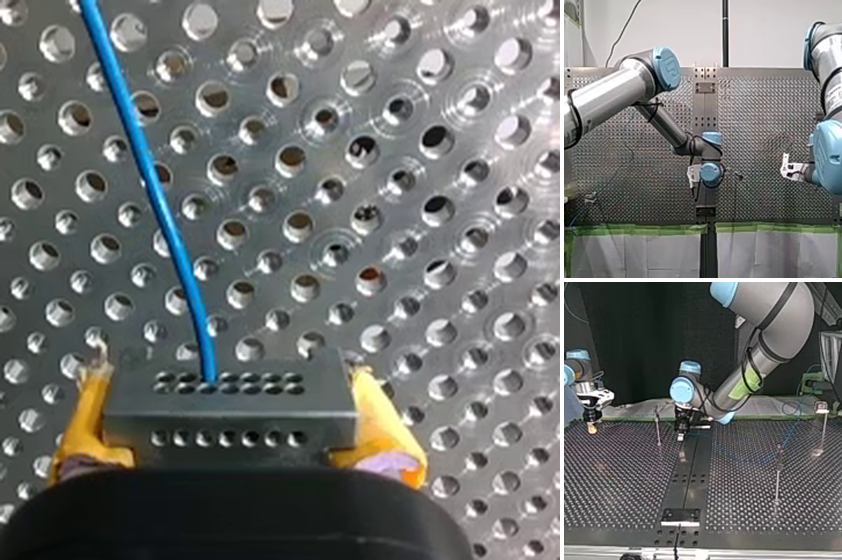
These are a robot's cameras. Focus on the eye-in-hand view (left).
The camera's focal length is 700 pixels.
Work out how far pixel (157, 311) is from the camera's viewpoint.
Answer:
about 22.3 centimetres
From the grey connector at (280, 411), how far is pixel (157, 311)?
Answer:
about 11.8 centimetres
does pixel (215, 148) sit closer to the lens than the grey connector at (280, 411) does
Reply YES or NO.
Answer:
NO
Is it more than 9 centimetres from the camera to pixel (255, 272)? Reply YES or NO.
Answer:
YES
